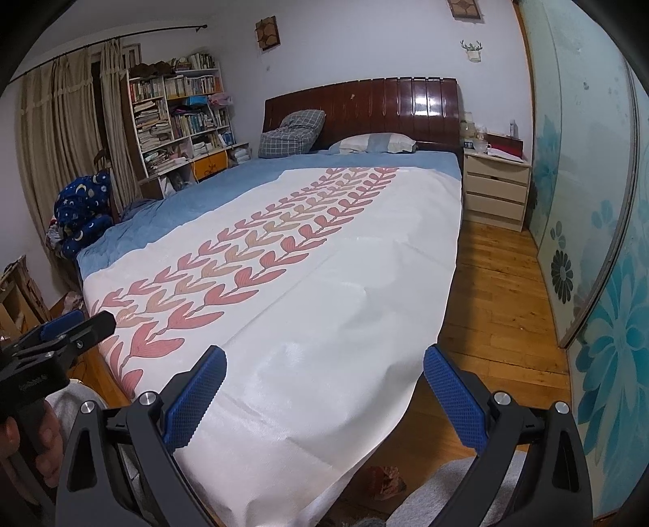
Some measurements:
What depth does the camera see the surface at (x=478, y=99) at?
A: 0.48 metres
B: 1.98 metres
C: 0.77 metres
D: 1.24 metres

D

What depth does the camera see the surface at (x=474, y=383) at?
A: 0.02 metres
B: 0.05 metres
C: 0.03 metres
D: 0.08 metres

D

What depth does the camera see the surface at (x=429, y=86) at?
A: 4.74 metres
B: 2.51 metres
C: 1.33 metres

C

What depth does the camera see the surface at (x=233, y=434) at?
A: 0.08 metres
B: 0.17 metres

B

What depth does the camera see the surface at (x=471, y=252) at?
A: 1.84 metres
B: 1.25 metres
C: 0.57 metres
D: 0.85 metres

B

What depth does the camera see the surface at (x=267, y=294) at?
A: 0.18 metres
B: 0.35 metres

B

